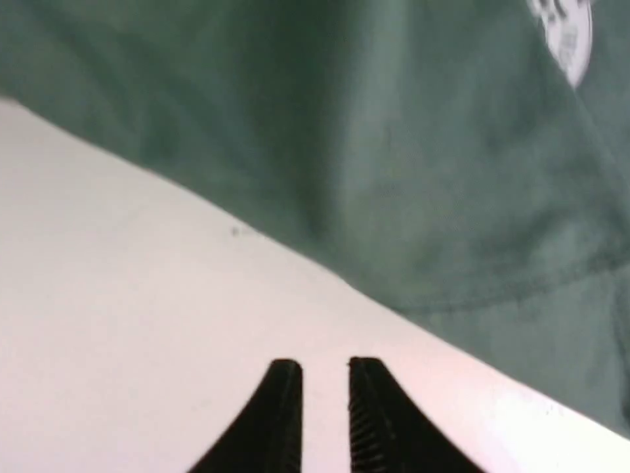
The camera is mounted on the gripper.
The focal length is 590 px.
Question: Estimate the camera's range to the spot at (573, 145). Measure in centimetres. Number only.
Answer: 22.7

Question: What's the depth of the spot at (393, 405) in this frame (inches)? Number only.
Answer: 3.7

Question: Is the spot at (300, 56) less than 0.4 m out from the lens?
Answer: Yes

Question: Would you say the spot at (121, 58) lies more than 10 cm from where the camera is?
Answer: Yes

